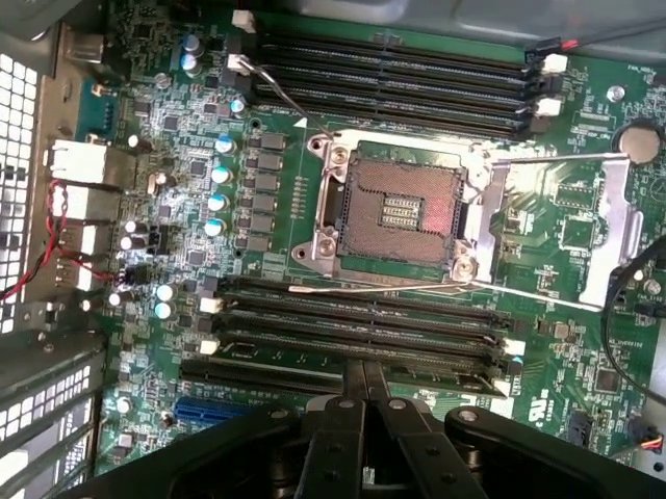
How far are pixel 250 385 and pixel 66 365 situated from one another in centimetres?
8.4

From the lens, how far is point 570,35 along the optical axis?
0.622 feet

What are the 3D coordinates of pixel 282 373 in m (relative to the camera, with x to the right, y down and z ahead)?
(-0.026, 0.062, 0.212)

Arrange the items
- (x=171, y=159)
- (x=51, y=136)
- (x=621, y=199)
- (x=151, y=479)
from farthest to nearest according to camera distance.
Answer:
(x=171, y=159) → (x=51, y=136) → (x=621, y=199) → (x=151, y=479)

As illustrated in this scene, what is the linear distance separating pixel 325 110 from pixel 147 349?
0.15 metres

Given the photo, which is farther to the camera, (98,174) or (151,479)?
(98,174)

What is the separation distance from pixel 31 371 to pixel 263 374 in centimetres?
9.9

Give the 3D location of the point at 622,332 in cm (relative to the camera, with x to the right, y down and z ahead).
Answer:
(15.2, 4.1, 21.1)

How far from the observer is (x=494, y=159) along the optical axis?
0.669ft

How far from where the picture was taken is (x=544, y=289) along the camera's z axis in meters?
0.21

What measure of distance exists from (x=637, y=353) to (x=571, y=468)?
0.17 metres

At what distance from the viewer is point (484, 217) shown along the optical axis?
0.656 feet

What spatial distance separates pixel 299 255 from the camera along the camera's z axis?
212 mm

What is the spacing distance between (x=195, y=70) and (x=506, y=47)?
15.5cm

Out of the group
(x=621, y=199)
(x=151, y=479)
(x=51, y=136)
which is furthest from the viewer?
(x=51, y=136)

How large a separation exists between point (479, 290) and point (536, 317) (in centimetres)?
3.4

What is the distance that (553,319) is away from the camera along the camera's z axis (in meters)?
0.21

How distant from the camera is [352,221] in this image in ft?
0.68

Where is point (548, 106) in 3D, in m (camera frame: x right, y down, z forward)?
(0.101, -0.069, 0.189)

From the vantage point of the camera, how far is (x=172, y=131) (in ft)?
0.68

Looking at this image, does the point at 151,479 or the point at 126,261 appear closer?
the point at 151,479

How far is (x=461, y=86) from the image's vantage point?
20.3 cm

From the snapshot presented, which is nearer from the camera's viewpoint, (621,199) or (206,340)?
(621,199)
